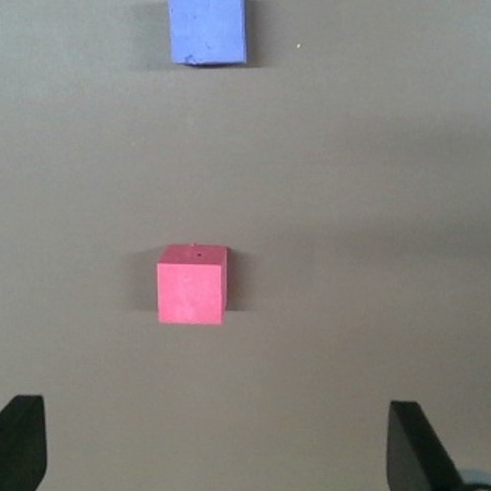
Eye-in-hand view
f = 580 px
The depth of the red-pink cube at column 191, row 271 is 53.7 cm.
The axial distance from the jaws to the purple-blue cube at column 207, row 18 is 33.8 cm.
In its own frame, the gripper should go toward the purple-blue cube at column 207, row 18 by 2.9 cm left and 19.6 cm up.
